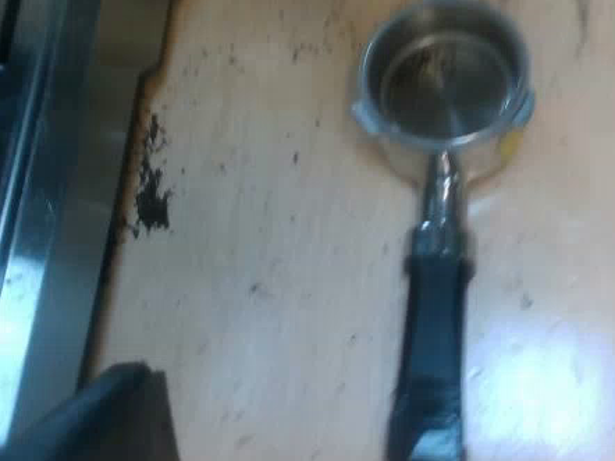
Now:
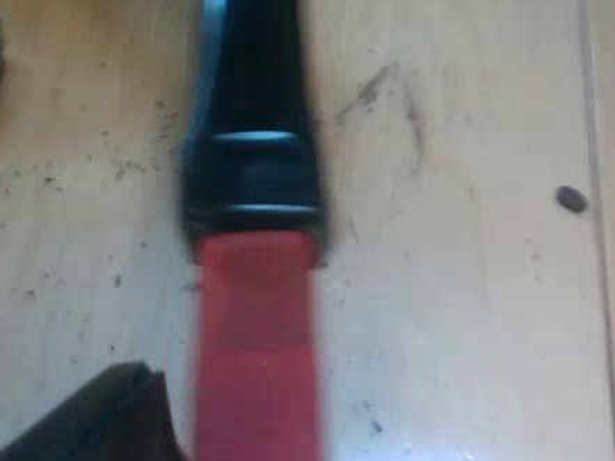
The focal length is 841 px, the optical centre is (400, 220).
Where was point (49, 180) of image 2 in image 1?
[233, 60]
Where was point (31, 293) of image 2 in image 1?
[221, 166]
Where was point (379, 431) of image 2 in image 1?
[529, 304]
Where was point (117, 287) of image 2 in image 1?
[295, 164]
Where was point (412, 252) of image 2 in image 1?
[569, 136]
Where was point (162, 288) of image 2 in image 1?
[334, 165]
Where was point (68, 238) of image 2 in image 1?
[252, 116]
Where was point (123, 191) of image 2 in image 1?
[297, 71]
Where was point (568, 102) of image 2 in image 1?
out of view
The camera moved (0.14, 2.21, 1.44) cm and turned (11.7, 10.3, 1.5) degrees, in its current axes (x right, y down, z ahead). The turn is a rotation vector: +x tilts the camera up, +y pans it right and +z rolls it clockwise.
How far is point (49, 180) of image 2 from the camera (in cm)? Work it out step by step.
Match in image 1: (233, 60)
Lens distortion: small
Without the rotation = (233, 60) rotated by (-11.7, -10.3, -1.5) degrees = (70, 237)
Disparity in y = 237 − 180 = 57 px
Pixels from centre = 237 − 220 = 17 px
Depth = (focal length × move down − pixels from centre × move ahead) ÷ disparity = (841 × 2.21 − 17 × 1.44) ÷ 57 = (1858.61 − 24.48) ÷ 57 = 1834.13 ÷ 57 = 32.2 cm
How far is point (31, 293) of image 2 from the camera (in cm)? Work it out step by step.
Match in image 1: (221, 166)
Lens distortion: small
Without the rotation = (221, 166) rotated by (-11.7, -10.3, -1.5) degrees = (53, 348)
Disparity in y = 348 − 293 = 55 px
Pixels from centre = 348 − 220 = 128 px
Depth = (focal length × move down − pixels from centre × move ahead) ÷ disparity = (841 × 2.21 − 128 × 1.44) ÷ 55 = (1858.61 − 184.32) ÷ 55 = 1674.29 ÷ 55 = 30.4 cm
